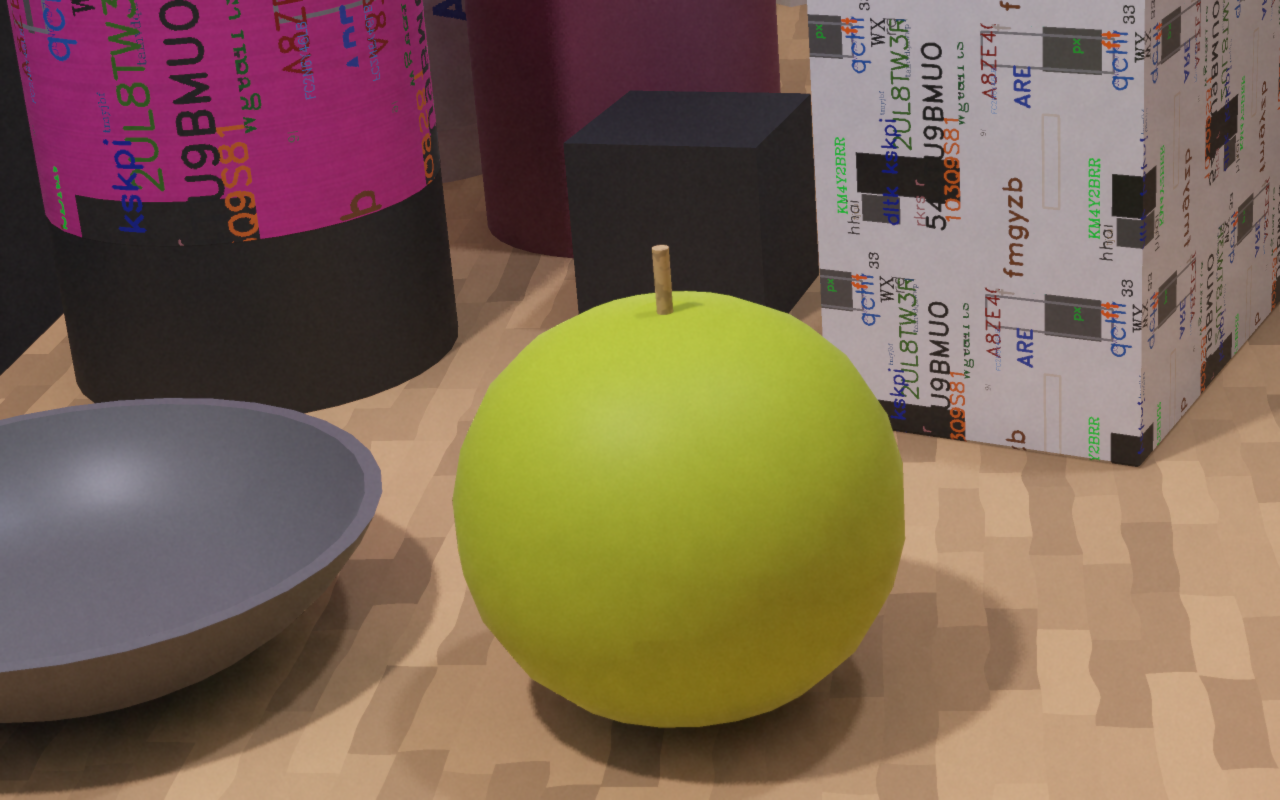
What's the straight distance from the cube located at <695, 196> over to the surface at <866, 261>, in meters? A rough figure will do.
0.07

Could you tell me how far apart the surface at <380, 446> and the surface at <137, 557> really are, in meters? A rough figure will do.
0.07

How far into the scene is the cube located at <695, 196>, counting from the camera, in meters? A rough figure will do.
0.50

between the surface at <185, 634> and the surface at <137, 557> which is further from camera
surface at <137, 557>

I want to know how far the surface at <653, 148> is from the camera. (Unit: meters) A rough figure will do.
0.50

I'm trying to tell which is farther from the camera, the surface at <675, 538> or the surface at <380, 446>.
surface at <380, 446>

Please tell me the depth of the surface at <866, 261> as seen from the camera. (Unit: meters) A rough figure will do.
0.44

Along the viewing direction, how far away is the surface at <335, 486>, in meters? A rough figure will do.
0.41

